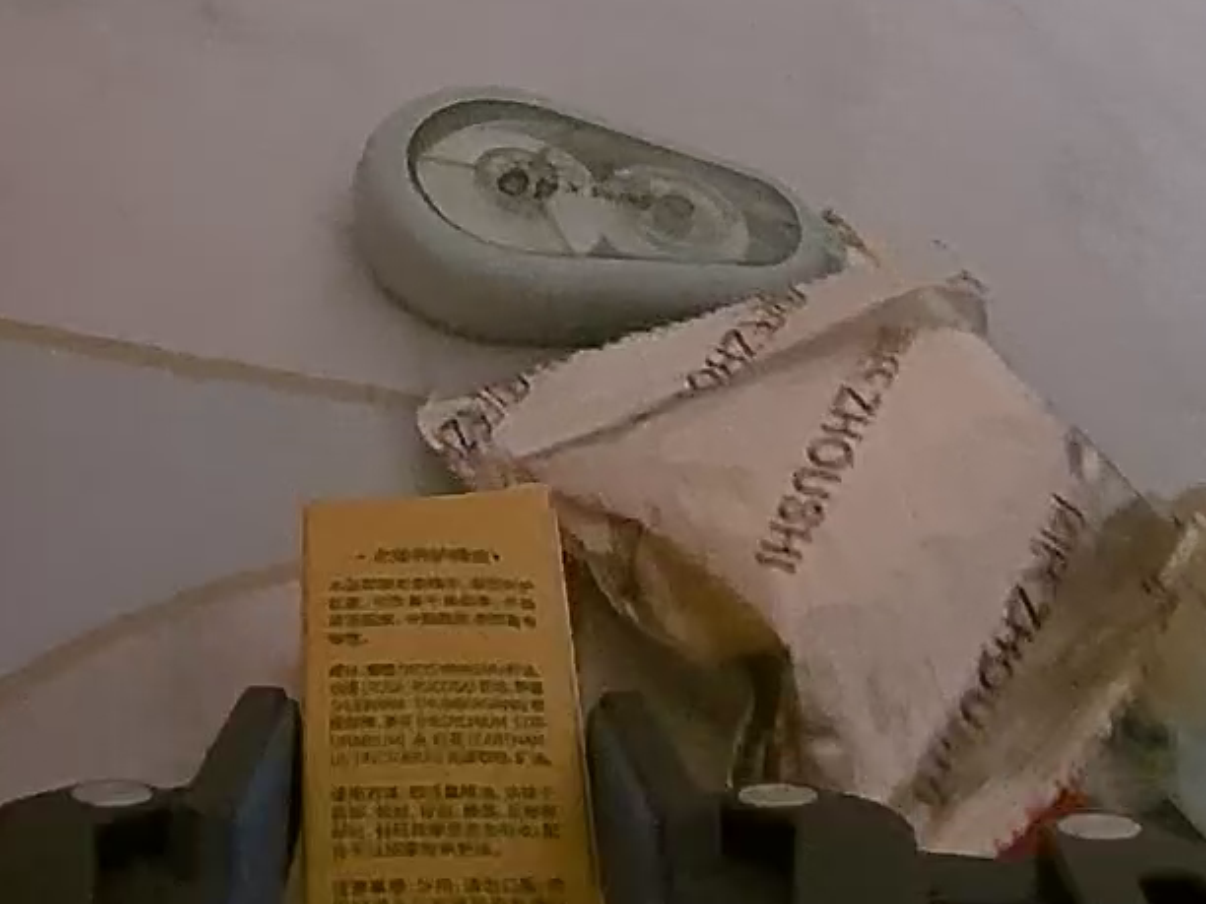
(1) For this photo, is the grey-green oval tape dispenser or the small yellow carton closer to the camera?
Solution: the small yellow carton
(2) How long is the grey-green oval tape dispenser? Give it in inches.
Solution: 2.4in
